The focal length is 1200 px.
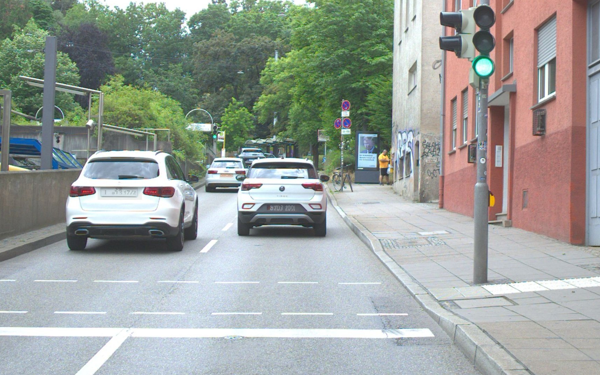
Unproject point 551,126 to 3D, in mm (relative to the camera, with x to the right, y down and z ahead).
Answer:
(4125, -993, 19705)

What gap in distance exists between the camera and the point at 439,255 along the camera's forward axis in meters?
17.9

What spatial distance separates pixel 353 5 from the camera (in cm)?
6102

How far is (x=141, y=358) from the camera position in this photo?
30.1ft

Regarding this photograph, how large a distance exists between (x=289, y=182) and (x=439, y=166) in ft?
51.0

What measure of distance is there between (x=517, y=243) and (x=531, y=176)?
3115 mm

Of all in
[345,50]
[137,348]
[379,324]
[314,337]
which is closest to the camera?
[137,348]

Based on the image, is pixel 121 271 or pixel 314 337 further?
pixel 121 271

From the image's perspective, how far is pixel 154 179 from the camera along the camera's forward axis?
18.5 meters

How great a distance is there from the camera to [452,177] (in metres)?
32.2

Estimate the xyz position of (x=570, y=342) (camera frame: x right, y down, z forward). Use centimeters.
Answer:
(202, 115, 897)

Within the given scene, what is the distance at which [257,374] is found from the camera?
27.9ft

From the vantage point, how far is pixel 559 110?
19498 mm

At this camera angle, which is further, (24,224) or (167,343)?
(24,224)

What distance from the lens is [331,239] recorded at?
22.7 metres

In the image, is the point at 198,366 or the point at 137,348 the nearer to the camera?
the point at 198,366

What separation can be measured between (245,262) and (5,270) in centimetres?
353

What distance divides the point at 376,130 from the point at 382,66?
3155mm

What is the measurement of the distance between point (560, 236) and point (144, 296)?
8339mm

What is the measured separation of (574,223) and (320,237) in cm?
635

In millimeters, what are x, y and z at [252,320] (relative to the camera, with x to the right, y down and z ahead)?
(-446, 1234, 11286)

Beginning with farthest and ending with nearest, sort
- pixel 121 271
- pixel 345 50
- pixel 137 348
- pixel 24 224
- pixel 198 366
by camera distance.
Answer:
pixel 345 50 → pixel 24 224 → pixel 121 271 → pixel 137 348 → pixel 198 366

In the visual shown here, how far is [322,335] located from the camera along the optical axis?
10.4 meters
